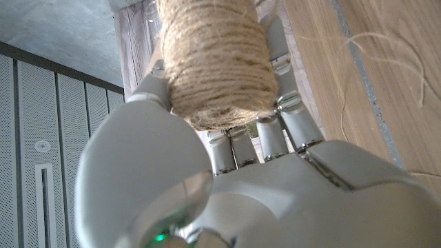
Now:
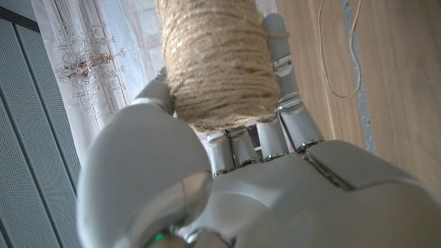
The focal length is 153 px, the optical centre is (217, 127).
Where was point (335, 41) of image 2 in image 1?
[368, 127]
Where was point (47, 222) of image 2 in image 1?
out of view
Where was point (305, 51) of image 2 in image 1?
[339, 124]
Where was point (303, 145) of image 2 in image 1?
on the gripper
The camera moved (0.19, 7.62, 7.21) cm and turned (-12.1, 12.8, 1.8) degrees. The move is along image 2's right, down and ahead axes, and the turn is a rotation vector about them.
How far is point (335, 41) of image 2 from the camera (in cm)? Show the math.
In image 1: (368, 127)
Lens distortion: small, but non-square pixels can throw off triangulation
Depth by eye ≈ 31.5 cm
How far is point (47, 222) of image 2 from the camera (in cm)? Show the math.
In image 1: out of view, so can't triangulate
Depth by eye ≈ 101.3 cm
